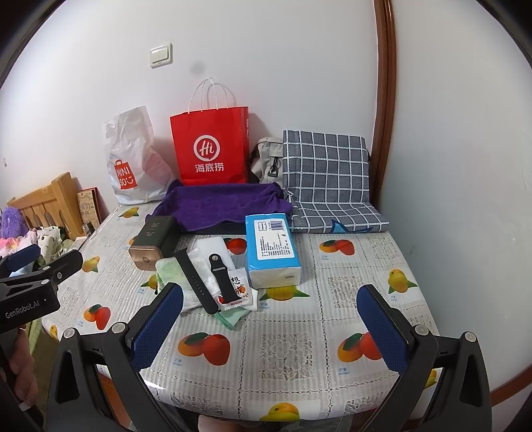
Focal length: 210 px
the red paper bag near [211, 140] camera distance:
56.2cm
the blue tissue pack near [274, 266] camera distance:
33.4cm
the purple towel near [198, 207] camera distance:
58.3cm
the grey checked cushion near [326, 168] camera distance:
56.3cm
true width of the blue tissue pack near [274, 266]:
8.7cm
